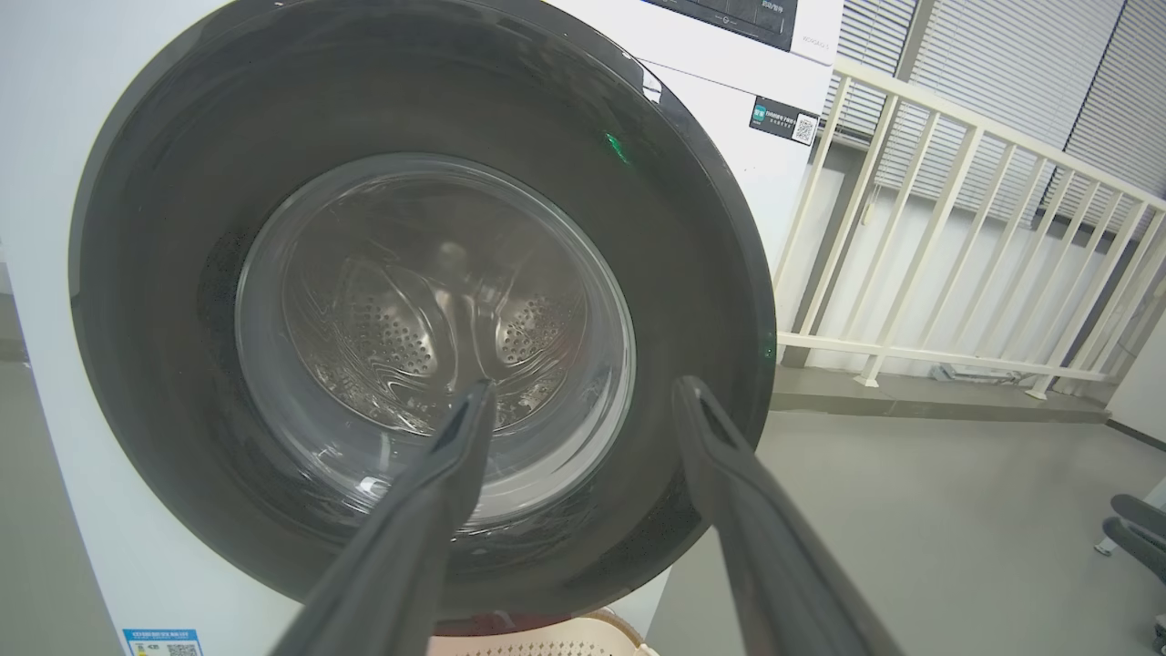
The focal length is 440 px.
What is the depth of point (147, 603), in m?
0.408
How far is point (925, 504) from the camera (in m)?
1.176
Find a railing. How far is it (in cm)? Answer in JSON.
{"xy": [1022, 343], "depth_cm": 197.3}
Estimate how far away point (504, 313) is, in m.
0.405
